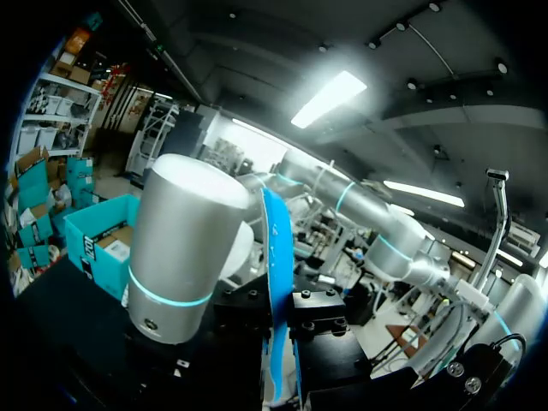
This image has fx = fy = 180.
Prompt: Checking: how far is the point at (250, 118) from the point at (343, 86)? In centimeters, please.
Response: Roughly 339.0 cm in a straight line.

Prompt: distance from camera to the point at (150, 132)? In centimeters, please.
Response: I'd say 321.6 cm.

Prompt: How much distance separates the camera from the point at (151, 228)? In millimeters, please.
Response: Looks like 98 mm.

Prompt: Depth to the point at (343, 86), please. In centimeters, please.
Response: Its depth is about 157.1 cm.

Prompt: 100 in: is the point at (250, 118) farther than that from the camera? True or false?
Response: true

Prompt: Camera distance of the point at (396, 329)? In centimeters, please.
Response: Roughly 88.4 cm.

